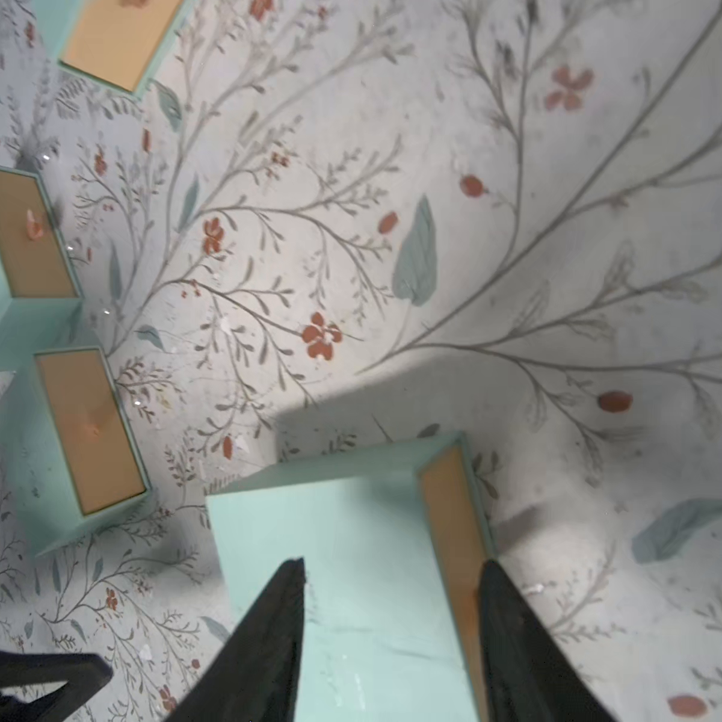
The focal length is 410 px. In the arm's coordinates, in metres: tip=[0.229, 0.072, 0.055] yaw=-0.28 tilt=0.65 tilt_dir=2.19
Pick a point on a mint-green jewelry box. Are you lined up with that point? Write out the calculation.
Mint-green jewelry box: pixel (8, 327)
Spot straight below the gripper: (419, 560)
Error right in the image ≈ -0.280 m
Error up in the image ≈ 0.053 m
Image right, in the arm's axes = (cos(yaw), sin(yaw)) = (cos(-0.28), sin(-0.28)) = (0.961, -0.276)
Image up, in the arm's axes = (-sin(yaw), cos(yaw)) = (0.276, 0.961)
Move = error right × image right + error up × image up = -0.280 × (0.961, -0.276) + 0.053 × (0.276, 0.961) = (-0.254, 0.128) m
Goal = tip + move = (0.229, 0.072) + (-0.254, 0.128) = (-0.025, 0.200) m
Distance to move = √((-0.254)² + 0.128²) = 0.284 m
Lined up (within 0.02 m)? 0.284 ≥ 0.02, so no
